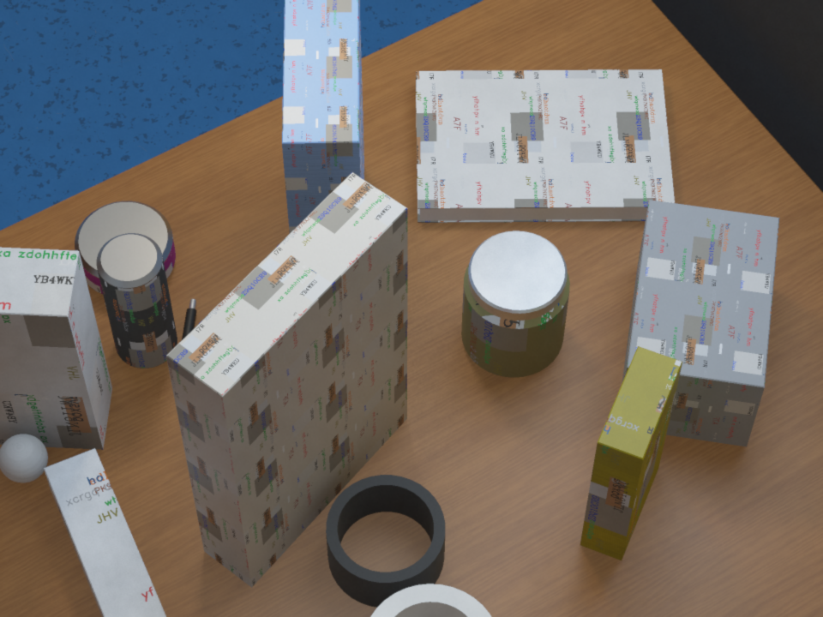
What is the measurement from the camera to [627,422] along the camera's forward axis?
1.493 metres

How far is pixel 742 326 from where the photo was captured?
162.5cm

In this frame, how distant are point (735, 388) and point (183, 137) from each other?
5.051 ft

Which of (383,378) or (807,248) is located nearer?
(383,378)

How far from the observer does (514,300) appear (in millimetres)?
1633

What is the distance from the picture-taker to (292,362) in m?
1.418

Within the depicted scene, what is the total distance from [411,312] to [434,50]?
29.3 cm

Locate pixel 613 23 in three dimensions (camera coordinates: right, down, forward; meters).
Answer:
(0.192, -0.271, 1.924)

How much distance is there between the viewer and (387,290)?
4.891ft

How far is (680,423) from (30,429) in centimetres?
53.3

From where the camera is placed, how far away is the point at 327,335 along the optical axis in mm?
1444

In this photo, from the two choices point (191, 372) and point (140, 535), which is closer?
point (191, 372)

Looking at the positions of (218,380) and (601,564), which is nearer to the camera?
(218,380)

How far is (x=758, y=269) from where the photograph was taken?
1655mm

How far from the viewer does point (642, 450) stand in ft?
4.857

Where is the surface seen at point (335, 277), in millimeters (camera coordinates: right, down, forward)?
(-53, -22, 1402)

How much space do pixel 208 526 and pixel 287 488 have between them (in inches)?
2.91
